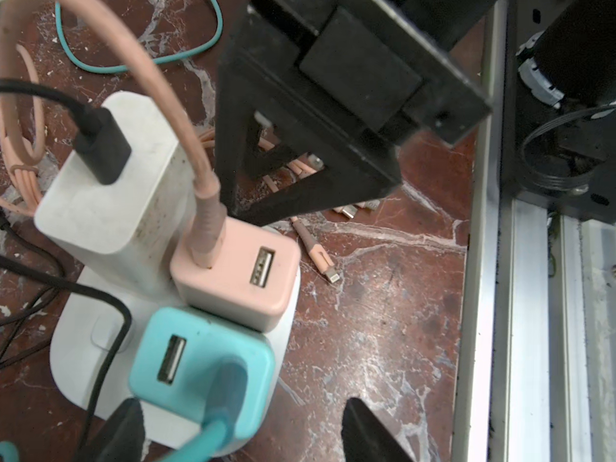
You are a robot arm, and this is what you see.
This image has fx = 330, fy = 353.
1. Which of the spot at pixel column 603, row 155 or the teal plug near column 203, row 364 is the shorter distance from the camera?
The teal plug near column 203, row 364.
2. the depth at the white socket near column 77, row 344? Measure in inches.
4.8 inches.
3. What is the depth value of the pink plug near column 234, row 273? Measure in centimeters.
10.1 centimeters.
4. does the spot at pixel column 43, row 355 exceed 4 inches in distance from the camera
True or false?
True.
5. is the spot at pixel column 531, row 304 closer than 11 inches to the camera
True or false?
True.
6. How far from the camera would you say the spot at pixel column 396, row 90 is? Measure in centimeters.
8.5 centimeters.
